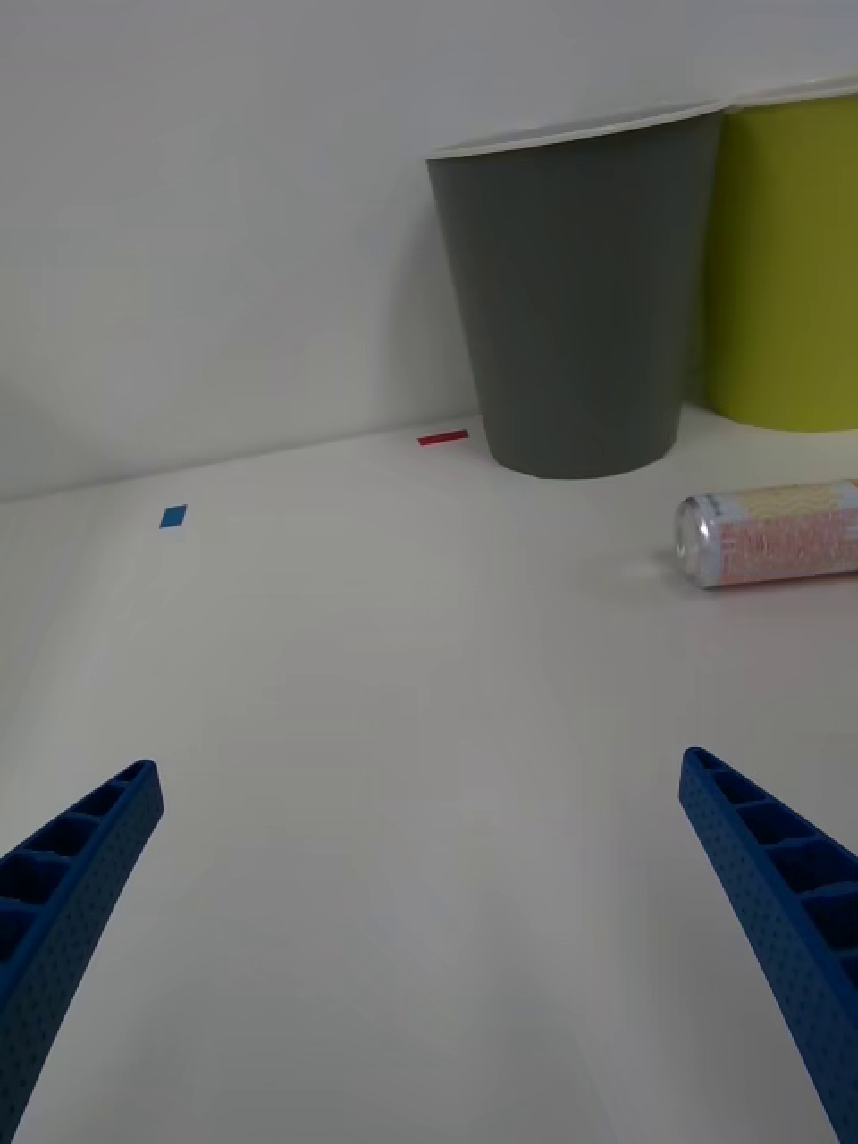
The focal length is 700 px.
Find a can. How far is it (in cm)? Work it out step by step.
Pixel: (774, 537)
Endpoints: (763, 488), (772, 582)
Span in pixels = √((772 − 763)² + (582 − 488)²) = 94 px
Real span ≈ 5.3 cm
Distance from the camera = focal length × real span / span in pixels = 700 × 5.3 / 94 = 39.5 cm
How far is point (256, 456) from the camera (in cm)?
66.9
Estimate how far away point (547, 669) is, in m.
0.368
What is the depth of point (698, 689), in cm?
34.0
